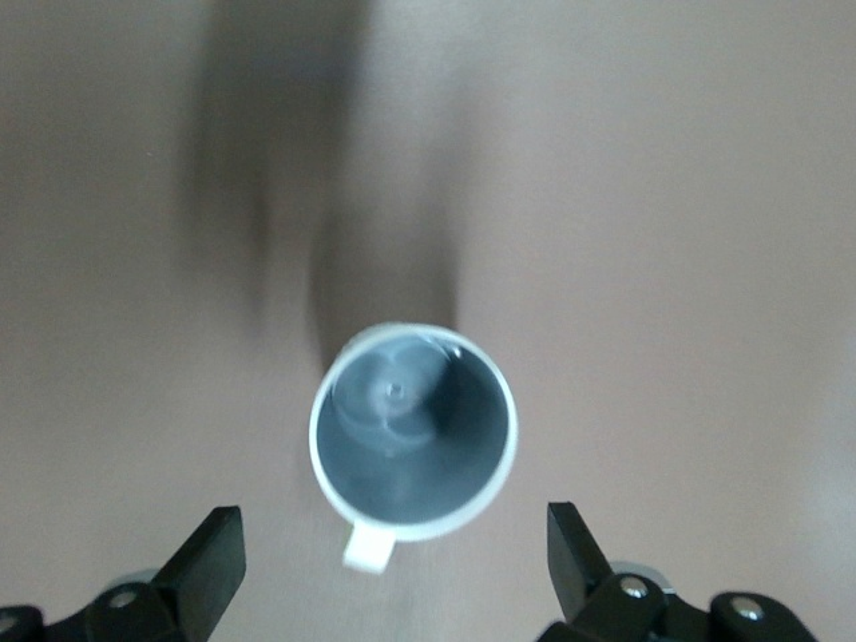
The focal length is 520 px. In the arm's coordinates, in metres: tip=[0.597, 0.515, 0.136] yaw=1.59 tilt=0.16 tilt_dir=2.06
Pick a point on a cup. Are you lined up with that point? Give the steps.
Cup: pixel (415, 415)
Where the gripper would land: (377, 418)
Error right in the picture ≈ 0.021 m
Error up in the picture ≈ 0.001 m
Picture right, in the arm's axes = (cos(yaw), sin(yaw)) = (cos(1.59), sin(1.59)) = (-0.019, 1.000)
Picture up, in the arm's axes = (-sin(yaw), cos(yaw)) = (-1.000, -0.019)
Move = error right × picture right + error up × picture up = 0.021 × (-0.019, 1.000) + 0.001 × (-1.000, -0.019) = (-0.001, 0.021) m
Goal = tip + move = (0.597, 0.515) + (-0.001, 0.021) = (0.596, 0.536) m
Distance to move = √((-0.001)² + 0.021²) = 0.021 m
Lined up (within 0.02 m)? 0.021 ≥ 0.02, so no
